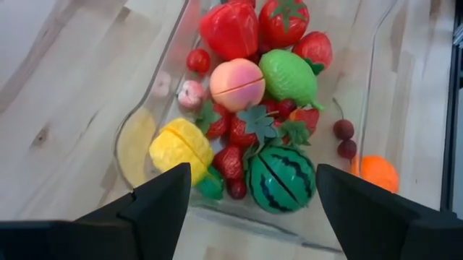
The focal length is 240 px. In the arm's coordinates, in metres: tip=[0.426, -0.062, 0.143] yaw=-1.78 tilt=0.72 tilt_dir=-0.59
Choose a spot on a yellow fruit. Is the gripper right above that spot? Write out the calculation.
Yellow fruit: at (180, 148)
Where the gripper would land: (209, 188)
Gap right in the image ≈ -0.029 m
Gap up in the image ≈ 0.029 m
Image right, in the arm's axes = (cos(yaw), sin(yaw)) = (cos(-1.78), sin(-1.78)) = (-0.208, -0.978)
Image up, in the arm's axes = (-sin(yaw), cos(yaw)) = (0.978, -0.208)
Move = gap right × image right + gap up × image up = -0.029 × (-0.208, -0.978) + 0.029 × (0.978, -0.208) = (0.034, 0.022) m
Target = tip + move = (0.426, -0.062) + (0.034, 0.022) = (0.460, -0.040) m
Distance to move = √(0.034² + 0.022²) = 0.040 m
Lined up (within 0.02 m)? 0.040 ≥ 0.02, so no
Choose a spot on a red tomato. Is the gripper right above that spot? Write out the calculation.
Red tomato: at (284, 20)
Where the gripper would land: (209, 188)
Gap right in the image ≈ 0.067 m
Gap up in the image ≈ 0.167 m
Image right, in the arm's axes = (cos(yaw), sin(yaw)) = (cos(-1.78), sin(-1.78)) = (-0.208, -0.978)
Image up, in the arm's axes = (-sin(yaw), cos(yaw)) = (0.978, -0.208)
Move = gap right × image right + gap up × image up = 0.067 × (-0.208, -0.978) + 0.167 × (0.978, -0.208) = (0.149, -0.100) m
Target = tip + move = (0.426, -0.062) + (0.149, -0.100) = (0.575, -0.162) m
Distance to move = √(0.149² + (-0.100)²) = 0.179 m
Lined up (within 0.02 m)? 0.179 ≥ 0.02, so no
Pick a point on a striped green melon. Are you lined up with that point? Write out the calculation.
Striped green melon: at (281, 178)
Where the gripper would land: (209, 188)
Gap right in the image ≈ 0.050 m
Gap up in the image ≈ 0.005 m
Image right, in the arm's axes = (cos(yaw), sin(yaw)) = (cos(-1.78), sin(-1.78)) = (-0.208, -0.978)
Image up, in the arm's axes = (-sin(yaw), cos(yaw)) = (0.978, -0.208)
Move = gap right × image right + gap up × image up = 0.050 × (-0.208, -0.978) + 0.005 × (0.978, -0.208) = (-0.006, -0.050) m
Target = tip + move = (0.426, -0.062) + (-0.006, -0.050) = (0.420, -0.112) m
Distance to move = √((-0.006)² + (-0.050)²) = 0.050 m
Lined up (within 0.02 m)? 0.050 ≥ 0.02, so no
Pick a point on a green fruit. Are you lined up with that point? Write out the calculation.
Green fruit: at (289, 76)
Where the gripper would land: (209, 188)
Gap right in the image ≈ 0.071 m
Gap up in the image ≈ 0.106 m
Image right, in the arm's axes = (cos(yaw), sin(yaw)) = (cos(-1.78), sin(-1.78)) = (-0.208, -0.978)
Image up, in the arm's axes = (-sin(yaw), cos(yaw)) = (0.978, -0.208)
Move = gap right × image right + gap up × image up = 0.071 × (-0.208, -0.978) + 0.106 × (0.978, -0.208) = (0.089, -0.091) m
Target = tip + move = (0.426, -0.062) + (0.089, -0.091) = (0.515, -0.153) m
Distance to move = √(0.089² + (-0.091)²) = 0.127 m
Lined up (within 0.02 m)? 0.127 ≥ 0.02, so no
